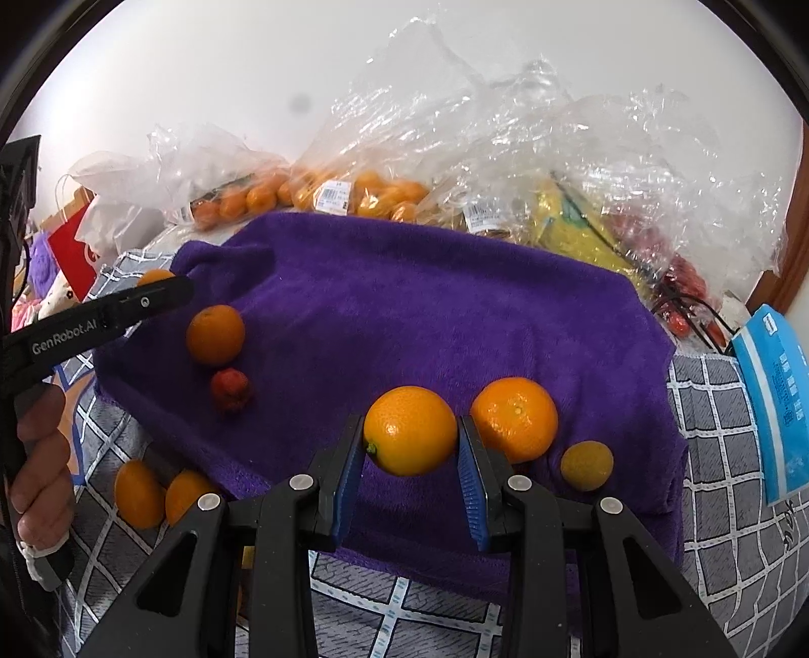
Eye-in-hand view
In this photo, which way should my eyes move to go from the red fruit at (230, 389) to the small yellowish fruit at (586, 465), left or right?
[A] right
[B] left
[A] right
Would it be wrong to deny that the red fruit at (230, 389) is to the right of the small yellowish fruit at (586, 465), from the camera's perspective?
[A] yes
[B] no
[B] no
